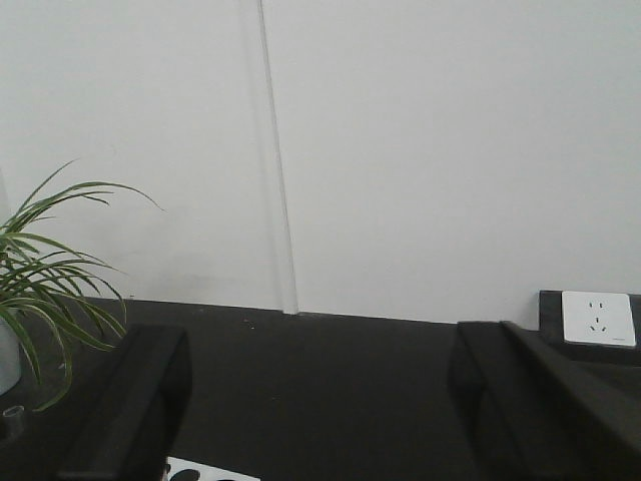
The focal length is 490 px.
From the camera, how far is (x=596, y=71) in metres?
0.677

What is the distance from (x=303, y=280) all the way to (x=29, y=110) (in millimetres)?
731

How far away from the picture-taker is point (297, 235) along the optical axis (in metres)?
0.919

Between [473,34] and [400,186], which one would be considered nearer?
[473,34]

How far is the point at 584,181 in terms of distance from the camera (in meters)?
0.715

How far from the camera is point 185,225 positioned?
1013 mm

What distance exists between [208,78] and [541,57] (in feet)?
1.830

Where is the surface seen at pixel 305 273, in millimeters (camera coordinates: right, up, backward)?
(-29, -89, -932)

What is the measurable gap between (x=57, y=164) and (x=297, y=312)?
25.31 inches

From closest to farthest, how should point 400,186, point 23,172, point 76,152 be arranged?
point 400,186 < point 76,152 < point 23,172

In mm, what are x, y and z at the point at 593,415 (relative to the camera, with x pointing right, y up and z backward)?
(40, -28, -74)

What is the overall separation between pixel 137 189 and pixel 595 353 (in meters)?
0.874

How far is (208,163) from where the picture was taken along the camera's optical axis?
95.4 cm

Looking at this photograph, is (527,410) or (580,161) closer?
(527,410)

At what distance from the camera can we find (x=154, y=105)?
0.969 meters

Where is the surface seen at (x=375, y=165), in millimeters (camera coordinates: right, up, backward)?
(91, 102, -829)

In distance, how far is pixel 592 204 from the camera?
71.8 cm

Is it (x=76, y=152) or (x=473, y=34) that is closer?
(x=473, y=34)

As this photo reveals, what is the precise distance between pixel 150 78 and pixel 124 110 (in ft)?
0.314

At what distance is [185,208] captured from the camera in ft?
3.287

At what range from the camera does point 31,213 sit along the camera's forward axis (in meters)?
0.785

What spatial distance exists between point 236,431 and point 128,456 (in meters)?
0.580

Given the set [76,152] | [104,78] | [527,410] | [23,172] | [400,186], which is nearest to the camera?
[527,410]
